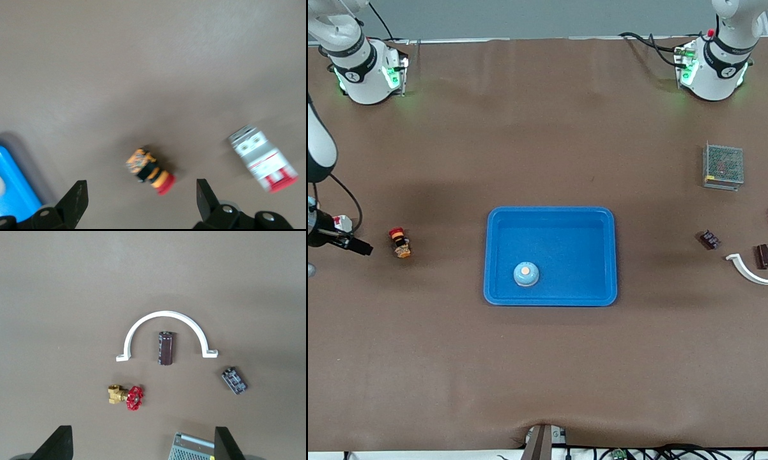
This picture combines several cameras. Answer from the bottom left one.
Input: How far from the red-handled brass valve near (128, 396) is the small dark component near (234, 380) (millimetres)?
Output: 206 millimetres
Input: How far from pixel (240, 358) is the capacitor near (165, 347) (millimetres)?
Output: 145 millimetres
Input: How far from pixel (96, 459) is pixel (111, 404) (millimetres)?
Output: 170 millimetres
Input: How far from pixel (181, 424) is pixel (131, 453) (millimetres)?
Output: 151 millimetres
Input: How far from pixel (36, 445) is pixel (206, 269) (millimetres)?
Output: 596 millimetres
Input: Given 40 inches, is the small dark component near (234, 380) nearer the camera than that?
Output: Yes
